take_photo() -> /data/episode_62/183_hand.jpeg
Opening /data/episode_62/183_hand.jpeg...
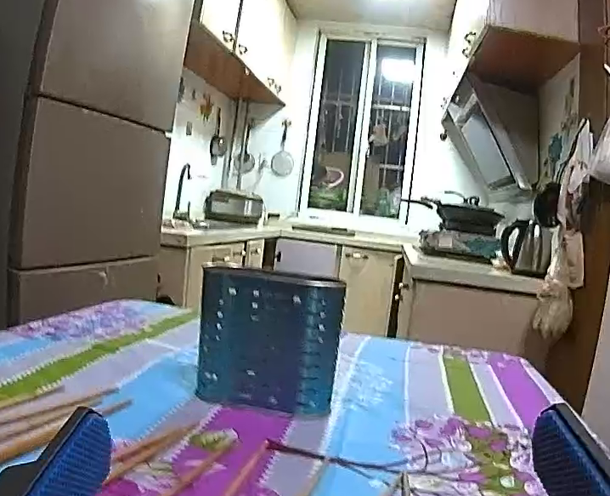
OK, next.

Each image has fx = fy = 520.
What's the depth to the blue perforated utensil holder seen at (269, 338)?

0.52 m

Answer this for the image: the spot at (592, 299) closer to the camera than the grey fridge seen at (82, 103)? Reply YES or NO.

NO

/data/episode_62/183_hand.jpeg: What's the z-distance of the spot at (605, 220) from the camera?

1.37 m

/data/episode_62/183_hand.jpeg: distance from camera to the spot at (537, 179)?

2.21 m

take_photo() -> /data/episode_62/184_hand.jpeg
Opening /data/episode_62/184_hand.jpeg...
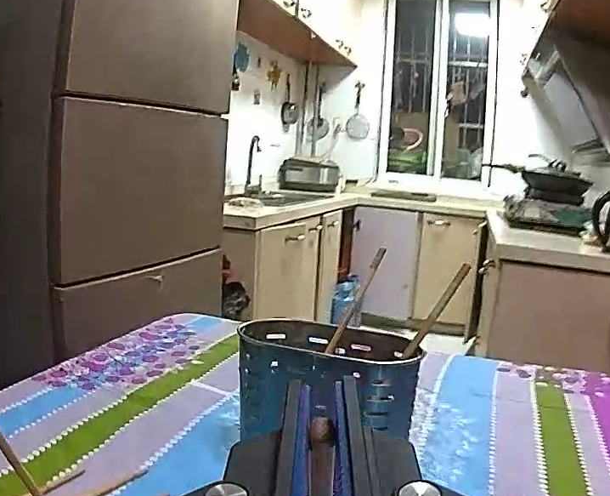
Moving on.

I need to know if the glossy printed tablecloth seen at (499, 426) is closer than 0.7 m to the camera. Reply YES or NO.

YES

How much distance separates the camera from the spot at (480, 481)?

0.44 m

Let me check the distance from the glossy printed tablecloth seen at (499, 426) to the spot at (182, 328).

0.53 m

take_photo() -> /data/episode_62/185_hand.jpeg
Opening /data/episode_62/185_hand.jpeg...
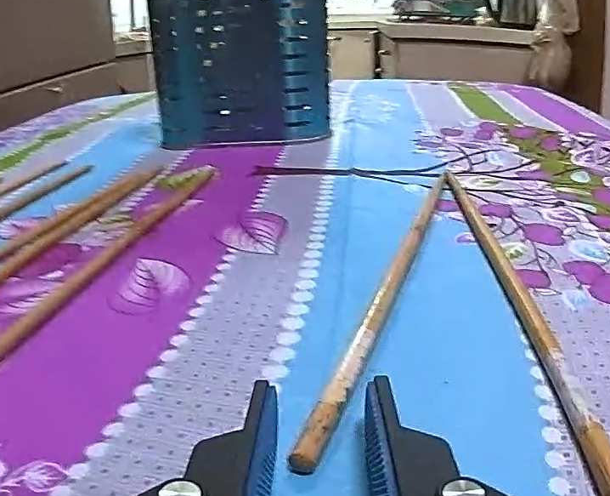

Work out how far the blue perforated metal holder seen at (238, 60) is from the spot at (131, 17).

2.48 m

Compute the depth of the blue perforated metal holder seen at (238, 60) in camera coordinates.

0.39 m

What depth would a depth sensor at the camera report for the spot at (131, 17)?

2.46 m

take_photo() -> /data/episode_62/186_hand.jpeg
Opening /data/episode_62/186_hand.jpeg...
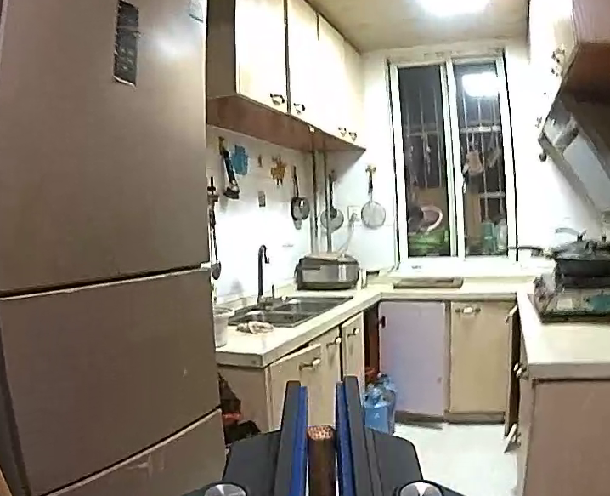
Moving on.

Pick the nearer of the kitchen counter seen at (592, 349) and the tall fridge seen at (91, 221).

The tall fridge

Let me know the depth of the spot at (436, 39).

3.09 m

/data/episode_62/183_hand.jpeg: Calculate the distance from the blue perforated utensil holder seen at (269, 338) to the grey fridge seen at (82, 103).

0.80 m

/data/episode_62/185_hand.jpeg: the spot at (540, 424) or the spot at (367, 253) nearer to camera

The spot at (540, 424)

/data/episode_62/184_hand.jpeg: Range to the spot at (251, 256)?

1.81 m

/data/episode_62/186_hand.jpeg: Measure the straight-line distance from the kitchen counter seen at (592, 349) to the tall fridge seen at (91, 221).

1.37 m

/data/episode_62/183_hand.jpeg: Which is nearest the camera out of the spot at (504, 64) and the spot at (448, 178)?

The spot at (504, 64)

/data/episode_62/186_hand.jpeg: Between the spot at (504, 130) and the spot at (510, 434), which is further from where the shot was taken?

The spot at (504, 130)

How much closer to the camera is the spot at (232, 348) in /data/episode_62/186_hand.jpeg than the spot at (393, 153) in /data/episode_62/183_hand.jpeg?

2.03 m

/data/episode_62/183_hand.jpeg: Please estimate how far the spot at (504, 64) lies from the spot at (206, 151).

1.98 m

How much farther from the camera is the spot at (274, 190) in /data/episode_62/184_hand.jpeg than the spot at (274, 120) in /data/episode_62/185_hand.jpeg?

2.62 m

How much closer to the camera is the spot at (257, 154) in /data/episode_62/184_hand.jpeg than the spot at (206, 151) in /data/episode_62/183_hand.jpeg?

0.54 m

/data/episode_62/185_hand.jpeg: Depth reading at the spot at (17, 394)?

0.14 m

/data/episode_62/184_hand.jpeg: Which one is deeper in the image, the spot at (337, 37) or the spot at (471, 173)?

The spot at (471, 173)

